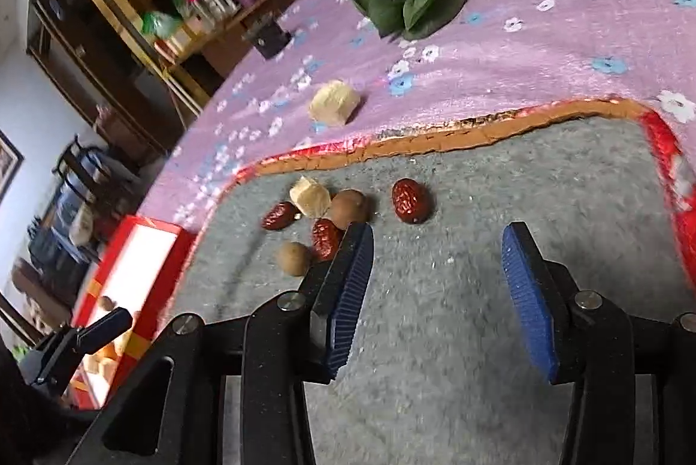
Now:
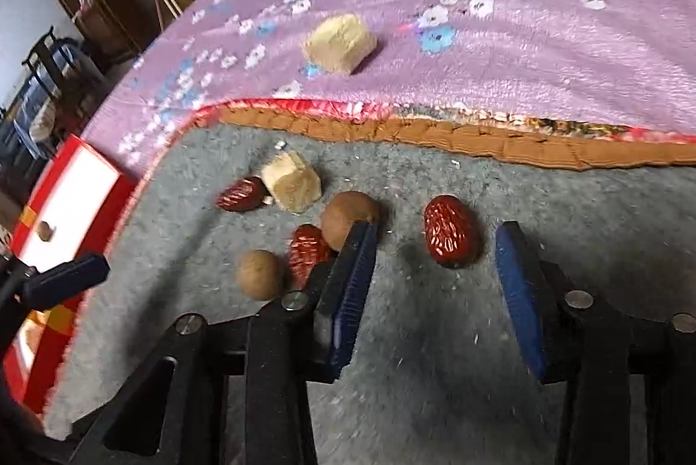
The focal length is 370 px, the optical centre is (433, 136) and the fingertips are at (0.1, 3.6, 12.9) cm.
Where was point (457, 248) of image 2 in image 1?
[411, 206]
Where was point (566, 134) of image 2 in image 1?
[482, 123]
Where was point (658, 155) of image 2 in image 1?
[540, 119]
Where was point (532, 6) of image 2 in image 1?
[467, 43]
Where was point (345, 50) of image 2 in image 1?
[337, 106]
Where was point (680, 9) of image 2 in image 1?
[584, 9]
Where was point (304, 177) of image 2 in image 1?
[318, 191]
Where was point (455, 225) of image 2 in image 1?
[408, 192]
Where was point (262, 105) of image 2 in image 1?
[285, 157]
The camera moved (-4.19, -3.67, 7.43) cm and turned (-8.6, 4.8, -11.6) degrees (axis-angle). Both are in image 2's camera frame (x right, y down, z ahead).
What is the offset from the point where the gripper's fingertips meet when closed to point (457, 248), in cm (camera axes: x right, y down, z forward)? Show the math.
Same point in image 1: (411, 206)
Lens distortion: small
Corrected for the turn = (411, 206) rotated by (8.6, -4.8, 11.6) degrees = (372, 141)
Parallax in y = 141 - 248 = -107 px
Pixels from centre = 141 - 136 = 5 px
Depth = (focal length * move down - pixels from centre * move ahead) / parallax = (370 * (-3.67) - 5 * 7.43) / (-107) = (-1357.9 - 37.15) / (-107) = -1395.05 / (-107) = 13.0 cm
Right of the camera = (x - centre x) * depth / focal length = (457 - 433) * 13.0 / 370 = 0.8 cm
Down from the camera = (y - centre y) * depth / focal length = (248 - 136) * 13.0 / 370 = 3.9 cm
Offset = (right, down, depth) - fingertips = (0.8, 3.9, 13.0) - (0.1, 3.6, 12.9) = (0.7, 0.3, 0.1) cm
If I closed now, would that point be between the fingertips? yes
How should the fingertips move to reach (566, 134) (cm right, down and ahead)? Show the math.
Same point in image 1: (482, 123)
Lens distortion: small
Corrected for the turn = (482, 123) rotated by (8.6, -4.8, 11.6) degrees = (459, 74)
Parallax in x = 459 - 566 = -107 px
Pixels from centre = 459 - 433 = 26 px
Depth = (focal length * move right - pixels from centre * move ahead) / parallax = (370 * (-4.19) - 26 * 7.43) / (-107) = (-1550.3 - 193.18) / (-107) = -1743.48 / (-107) = 16.3 cm
Right of the camera ~ 6.2 cm
Down from the camera ~ -0.1 cm
Offset = (right, down, depth) - fingertips = (6.2, -0.1, 16.3) - (0.1, 3.6, 12.9) = (6.1, -3.7, 3.4) cm
If I closed now, would that point be between the fingertips? no
